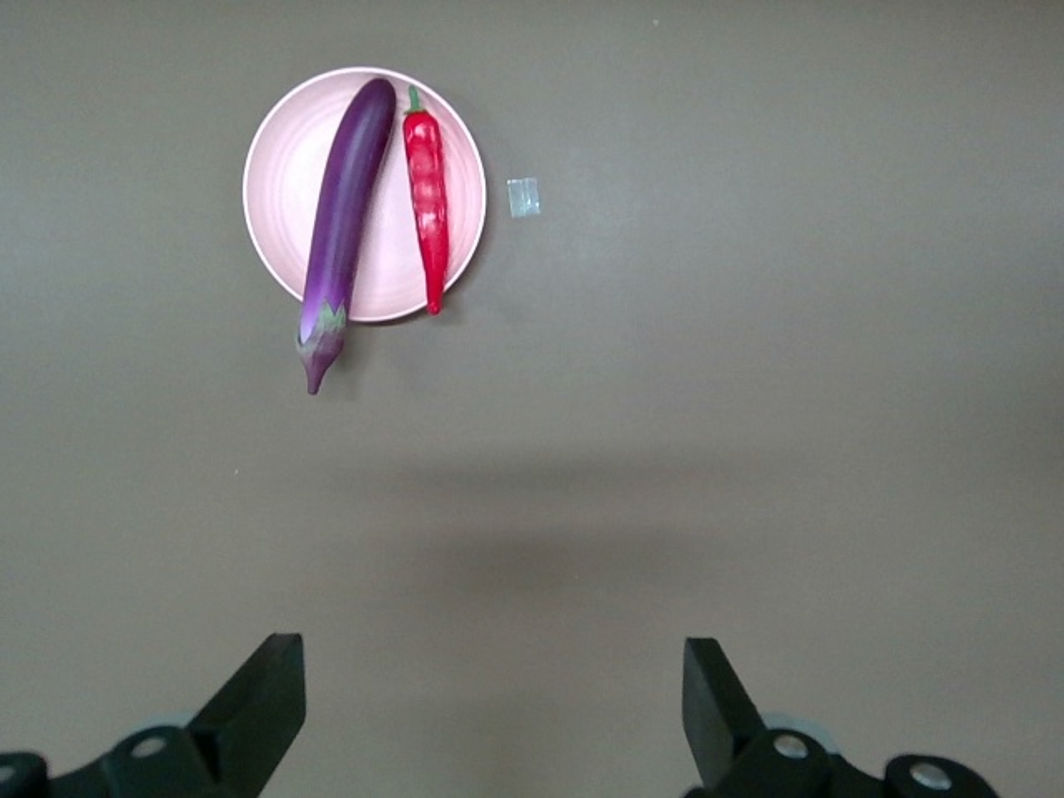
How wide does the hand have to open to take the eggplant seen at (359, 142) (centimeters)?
I'd put it at 3.7 centimeters.
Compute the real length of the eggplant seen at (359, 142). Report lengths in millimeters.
It's 236 millimeters long.
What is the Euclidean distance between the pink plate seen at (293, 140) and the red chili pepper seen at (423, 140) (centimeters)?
It comes to 11.2 centimeters.
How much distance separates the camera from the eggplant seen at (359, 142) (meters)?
Roughly 0.496 meters from the viewpoint.
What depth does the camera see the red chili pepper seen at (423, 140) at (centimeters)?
The camera is 50.1 centimeters from the red chili pepper seen at (423, 140).
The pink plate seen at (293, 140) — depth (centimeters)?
Estimated at 52.2 centimeters.
